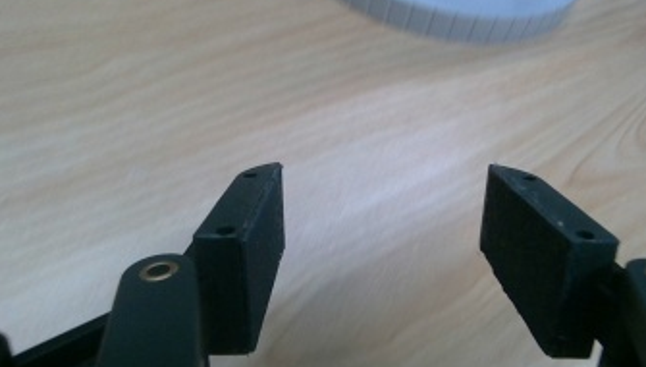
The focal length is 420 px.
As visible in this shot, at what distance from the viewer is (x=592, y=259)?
0.220 feet

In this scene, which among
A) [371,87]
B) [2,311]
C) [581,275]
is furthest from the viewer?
[371,87]

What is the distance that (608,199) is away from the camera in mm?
157

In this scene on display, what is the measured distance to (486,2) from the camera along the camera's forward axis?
0.653ft

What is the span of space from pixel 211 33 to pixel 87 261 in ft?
0.35

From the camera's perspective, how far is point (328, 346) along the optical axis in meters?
0.12

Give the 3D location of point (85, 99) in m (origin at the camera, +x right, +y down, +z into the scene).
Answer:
(-0.087, -0.031, 0.157)

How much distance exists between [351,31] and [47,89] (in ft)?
0.42

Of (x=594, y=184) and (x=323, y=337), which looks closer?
(x=323, y=337)

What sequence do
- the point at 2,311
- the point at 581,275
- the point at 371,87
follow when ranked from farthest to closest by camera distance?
the point at 371,87 > the point at 2,311 > the point at 581,275

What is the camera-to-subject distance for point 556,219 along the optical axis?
7.3cm

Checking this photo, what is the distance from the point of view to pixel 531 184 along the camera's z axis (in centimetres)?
8.7

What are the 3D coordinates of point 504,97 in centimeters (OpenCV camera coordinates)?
(8.1, -3.8, 18.2)

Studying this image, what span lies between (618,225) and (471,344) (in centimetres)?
7.9

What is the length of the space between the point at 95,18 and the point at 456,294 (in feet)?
0.60

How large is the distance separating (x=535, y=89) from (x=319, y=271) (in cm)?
13.4

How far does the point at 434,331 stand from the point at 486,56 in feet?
0.45

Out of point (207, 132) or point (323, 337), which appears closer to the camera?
point (323, 337)

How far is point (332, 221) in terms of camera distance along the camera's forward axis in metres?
0.14

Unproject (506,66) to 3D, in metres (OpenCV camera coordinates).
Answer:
(0.088, -0.056, 0.194)

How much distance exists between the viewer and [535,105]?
0.18m

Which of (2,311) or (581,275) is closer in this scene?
(581,275)

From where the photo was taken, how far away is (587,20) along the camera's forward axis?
225 mm
